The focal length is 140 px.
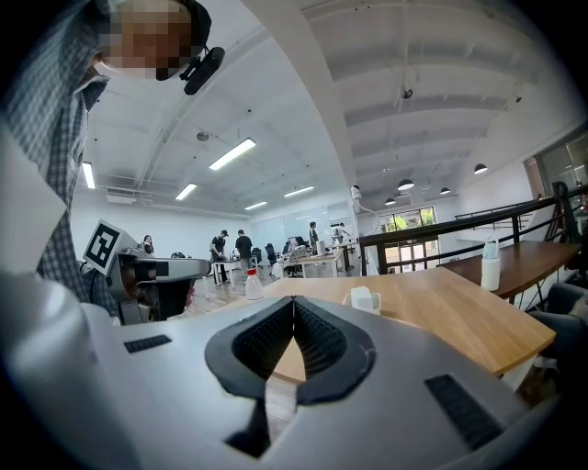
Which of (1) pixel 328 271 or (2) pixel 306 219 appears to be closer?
(1) pixel 328 271

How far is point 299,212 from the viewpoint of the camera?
19.268 ft

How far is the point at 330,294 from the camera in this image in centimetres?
68.3

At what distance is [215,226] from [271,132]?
4575 millimetres

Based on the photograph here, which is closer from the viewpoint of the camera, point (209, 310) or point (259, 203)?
point (209, 310)

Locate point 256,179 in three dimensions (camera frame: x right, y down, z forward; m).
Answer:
(-1.400, -2.011, 5.085)

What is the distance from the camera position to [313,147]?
3.625 meters

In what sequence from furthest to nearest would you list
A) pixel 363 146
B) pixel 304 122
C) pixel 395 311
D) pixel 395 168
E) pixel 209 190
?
pixel 209 190
pixel 395 168
pixel 363 146
pixel 304 122
pixel 395 311

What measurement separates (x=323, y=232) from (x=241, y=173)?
12.529 ft

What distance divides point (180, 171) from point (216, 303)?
397.5cm

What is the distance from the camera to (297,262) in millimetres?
2125

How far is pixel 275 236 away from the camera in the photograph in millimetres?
5973

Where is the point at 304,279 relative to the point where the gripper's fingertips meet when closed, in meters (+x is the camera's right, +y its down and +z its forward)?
(0.096, 0.320, 0.931)

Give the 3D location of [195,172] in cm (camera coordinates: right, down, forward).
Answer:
(-311.4, -189.2, 369.1)

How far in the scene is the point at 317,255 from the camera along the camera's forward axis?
224.1cm

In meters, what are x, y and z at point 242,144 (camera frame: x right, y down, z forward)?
(-0.867, -1.481, 2.062)

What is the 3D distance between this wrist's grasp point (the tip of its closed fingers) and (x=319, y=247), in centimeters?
216.6

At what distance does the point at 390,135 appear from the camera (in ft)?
9.539

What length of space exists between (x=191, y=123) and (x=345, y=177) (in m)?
3.334

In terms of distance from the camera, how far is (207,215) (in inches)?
215.94

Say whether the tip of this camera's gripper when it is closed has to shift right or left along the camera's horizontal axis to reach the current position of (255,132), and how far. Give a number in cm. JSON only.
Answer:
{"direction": "left", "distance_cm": 85.4}

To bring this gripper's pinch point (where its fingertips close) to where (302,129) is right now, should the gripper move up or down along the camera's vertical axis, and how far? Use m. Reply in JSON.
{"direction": "up", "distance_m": 2.486}

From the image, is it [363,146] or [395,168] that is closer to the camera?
[363,146]

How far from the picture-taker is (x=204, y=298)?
269.3cm

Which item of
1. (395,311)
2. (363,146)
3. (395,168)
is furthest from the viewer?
(395,168)

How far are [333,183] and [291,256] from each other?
448.0 cm

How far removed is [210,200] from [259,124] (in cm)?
415.3
